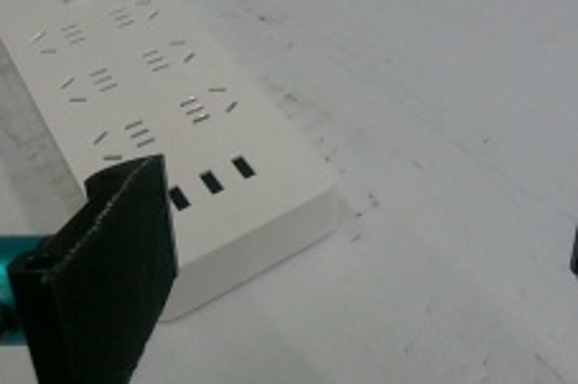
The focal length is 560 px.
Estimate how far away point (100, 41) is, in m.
0.266
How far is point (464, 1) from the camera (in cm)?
34.5
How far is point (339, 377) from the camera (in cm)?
19.6
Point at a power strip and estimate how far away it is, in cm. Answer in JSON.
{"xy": [141, 90], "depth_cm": 24.5}
